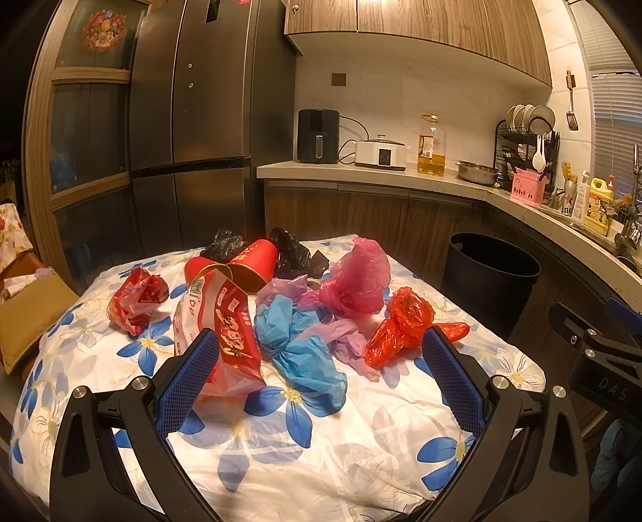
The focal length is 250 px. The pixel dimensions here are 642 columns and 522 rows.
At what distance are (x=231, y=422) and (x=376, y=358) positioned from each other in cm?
17.4

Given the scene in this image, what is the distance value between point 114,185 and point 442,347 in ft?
4.753

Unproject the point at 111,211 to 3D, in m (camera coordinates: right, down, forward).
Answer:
(-1.098, -0.269, 0.944)

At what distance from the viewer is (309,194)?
1015 millimetres

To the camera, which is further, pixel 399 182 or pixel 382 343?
pixel 399 182

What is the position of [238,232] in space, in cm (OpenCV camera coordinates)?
(-34.1, -12.8, 99.7)

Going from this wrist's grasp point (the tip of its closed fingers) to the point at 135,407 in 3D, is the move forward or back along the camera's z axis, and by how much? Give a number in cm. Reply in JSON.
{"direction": "back", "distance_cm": 8.1}

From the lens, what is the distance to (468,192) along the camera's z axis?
86.3cm

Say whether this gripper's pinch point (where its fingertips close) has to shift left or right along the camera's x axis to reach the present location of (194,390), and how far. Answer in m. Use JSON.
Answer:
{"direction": "left", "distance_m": 0.049}

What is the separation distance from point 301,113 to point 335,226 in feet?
2.207

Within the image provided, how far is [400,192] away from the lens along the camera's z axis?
37.26 inches

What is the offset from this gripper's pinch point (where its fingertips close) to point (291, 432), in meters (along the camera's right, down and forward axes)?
(-0.027, 0.125, 0.063)

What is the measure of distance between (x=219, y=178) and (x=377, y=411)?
0.961 meters

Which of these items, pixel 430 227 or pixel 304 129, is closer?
pixel 430 227

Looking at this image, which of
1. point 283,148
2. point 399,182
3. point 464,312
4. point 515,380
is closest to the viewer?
point 515,380

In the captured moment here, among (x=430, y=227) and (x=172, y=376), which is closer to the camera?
(x=172, y=376)

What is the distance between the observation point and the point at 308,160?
4.024ft

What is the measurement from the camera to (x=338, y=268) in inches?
11.48

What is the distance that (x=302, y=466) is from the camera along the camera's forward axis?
16.1 centimetres

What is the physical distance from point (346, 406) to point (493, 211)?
38.37 inches

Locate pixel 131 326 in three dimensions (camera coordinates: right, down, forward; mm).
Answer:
(-255, 86, 257)

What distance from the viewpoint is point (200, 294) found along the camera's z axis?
24.8 cm

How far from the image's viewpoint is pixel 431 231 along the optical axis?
0.987 m

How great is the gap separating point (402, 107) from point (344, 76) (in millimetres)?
408

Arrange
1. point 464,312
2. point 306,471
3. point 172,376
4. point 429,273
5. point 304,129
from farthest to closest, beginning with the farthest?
point 304,129
point 429,273
point 464,312
point 306,471
point 172,376

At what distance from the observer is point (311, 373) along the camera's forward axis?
241mm

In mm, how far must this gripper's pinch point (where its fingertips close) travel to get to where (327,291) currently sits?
172
